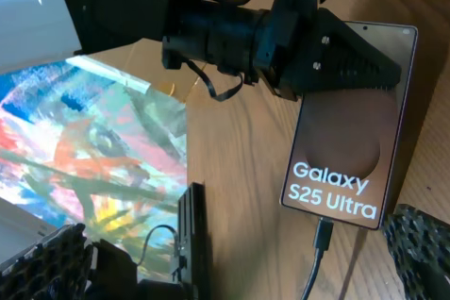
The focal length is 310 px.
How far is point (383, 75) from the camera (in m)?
0.23
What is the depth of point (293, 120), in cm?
38.0
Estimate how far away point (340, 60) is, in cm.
23.3
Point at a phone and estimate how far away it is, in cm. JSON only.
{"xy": [336, 187], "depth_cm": 24.0}
